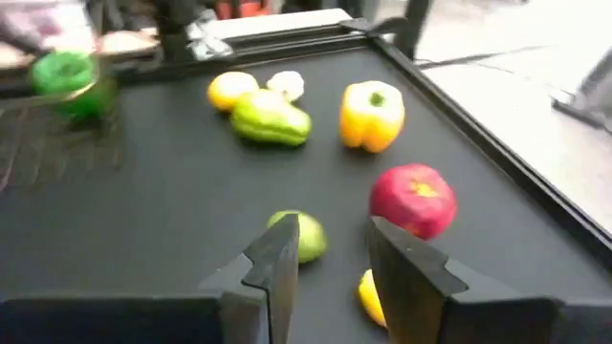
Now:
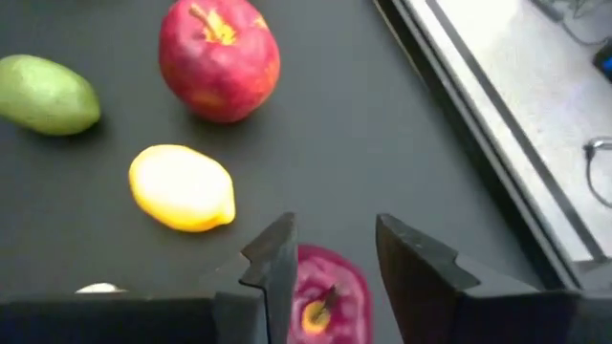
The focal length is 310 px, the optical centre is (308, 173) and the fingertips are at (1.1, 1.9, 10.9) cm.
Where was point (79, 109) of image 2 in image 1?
[316, 246]
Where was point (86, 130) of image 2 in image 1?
[314, 258]
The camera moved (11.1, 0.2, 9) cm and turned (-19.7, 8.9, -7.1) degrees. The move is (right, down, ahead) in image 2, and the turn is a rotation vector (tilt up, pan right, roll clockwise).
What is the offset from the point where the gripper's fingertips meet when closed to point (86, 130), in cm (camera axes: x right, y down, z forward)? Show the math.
In image 1: (314, 258)
Lens distortion: small
Corrected for the turn = (314, 258) rotated by (19.7, -8.9, 7.1) degrees = (262, 147)
Parallax in x = 262 - 86 = 176 px
Pixels from centre = 262 - 308 = -46 px
Depth = (focal length * move right - pixels from centre * move ahead) / parallax = (310 * 11.1 - (-46) * 9) / 176 = (3441 - (-414)) / 176 = 3855 / 176 = 21.9 cm
Right of the camera = (x - centre x) * depth / focal length = (86 - 308) * 21.9 / 310 = -15.7 cm
Down from the camera = (y - centre y) * depth / focal length = (130 - 173) * 21.9 / 310 = -3.0 cm
Offset = (right, down, depth) - fingertips = (-15.7, -3.0, 21.9) - (1.1, 1.9, 10.9) = (-16.8, -4.9, 11.0) cm
Would closing now pinch that exact spot? no
